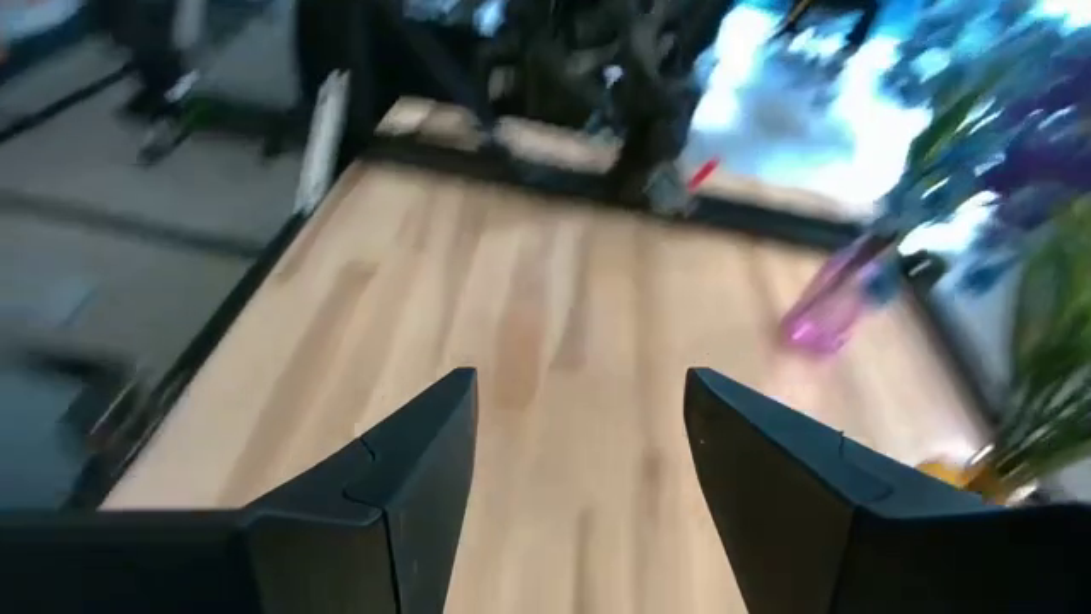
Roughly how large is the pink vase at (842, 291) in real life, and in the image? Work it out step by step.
Physical span ~ 13.6 cm
Edge pixels: (799, 348), (879, 244)
Span in the image = sqrt((879 - 799)**2 + (348 - 244)**2) = 131 px
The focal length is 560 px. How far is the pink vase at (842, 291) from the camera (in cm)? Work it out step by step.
Distance from the camera = focal length * physical span / span in the image = 560 * 13.6 / 131 = 58.1 cm
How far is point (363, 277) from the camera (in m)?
0.562
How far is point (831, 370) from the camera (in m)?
0.569
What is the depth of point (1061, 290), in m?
0.274
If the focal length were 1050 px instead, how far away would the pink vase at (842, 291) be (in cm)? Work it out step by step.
Distance from the camera = focal length * physical span / span in the image = 1050 * 13.6 / 131 = 109.0 cm
